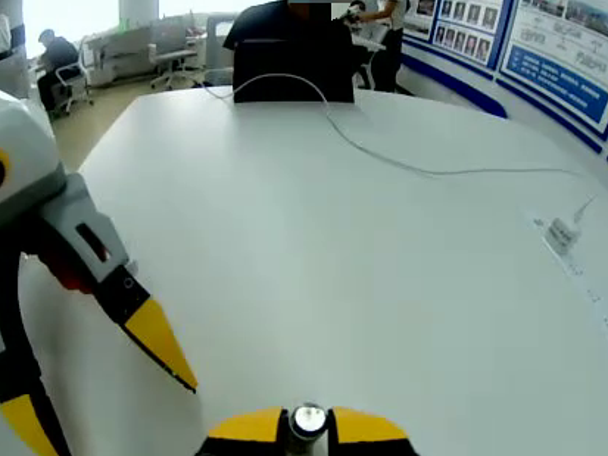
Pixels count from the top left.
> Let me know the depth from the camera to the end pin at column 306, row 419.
10.1 cm
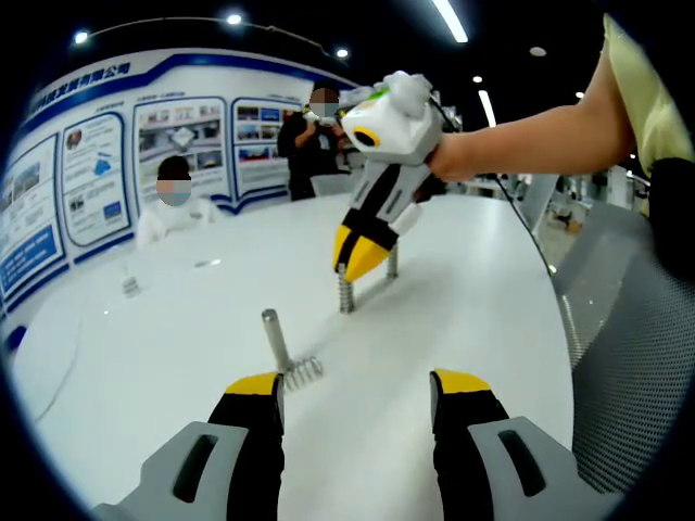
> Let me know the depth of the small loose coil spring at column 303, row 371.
17.4 cm
